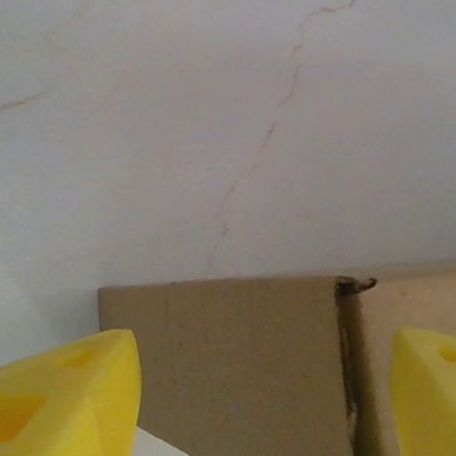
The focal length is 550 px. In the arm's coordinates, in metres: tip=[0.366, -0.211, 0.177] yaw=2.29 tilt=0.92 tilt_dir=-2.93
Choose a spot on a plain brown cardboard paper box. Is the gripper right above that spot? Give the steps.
Plain brown cardboard paper box: at (262, 368)
Spot straight below the gripper: (53, 344)
Offset right in the picture: about 0.022 m
Offset up in the picture: about -0.005 m
Picture right, in the arm's axes = (cos(yaw), sin(yaw)) = (cos(2.29), sin(2.29)) = (-0.659, 0.752)
Picture up, in the arm's axes = (-sin(yaw), cos(yaw)) = (-0.752, -0.659)
Move = offset right * picture right + offset up * picture up = 0.022 * (-0.659, 0.752) + (-0.005) * (-0.752, -0.659) = (-0.011, 0.020) m
Target = tip + move = (0.366, -0.211) + (-0.011, 0.020) = (0.355, -0.191) m
Length of the move = sqrt((-0.011)^2 + 0.020^2) = 0.023 m
Lined up (within 0.02 m)? 0.023 >= 0.02, so no
